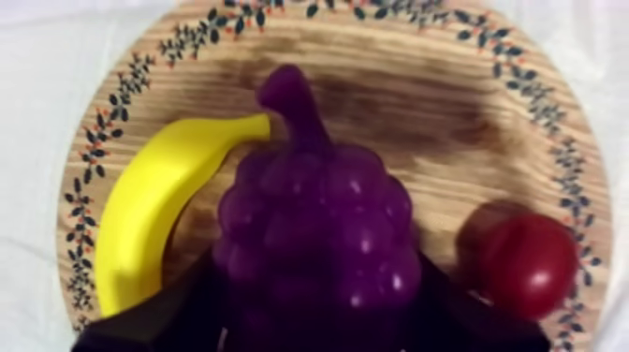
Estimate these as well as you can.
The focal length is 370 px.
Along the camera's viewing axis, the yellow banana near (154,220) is 14.4 centimeters out.
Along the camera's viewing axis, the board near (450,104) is 15.7 centimeters out.
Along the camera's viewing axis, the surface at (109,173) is 16.8 centimeters out.
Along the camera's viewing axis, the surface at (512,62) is 15.0 centimeters out.
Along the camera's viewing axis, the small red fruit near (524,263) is 11.7 centimeters out.
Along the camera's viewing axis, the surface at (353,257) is 8.7 centimeters out.
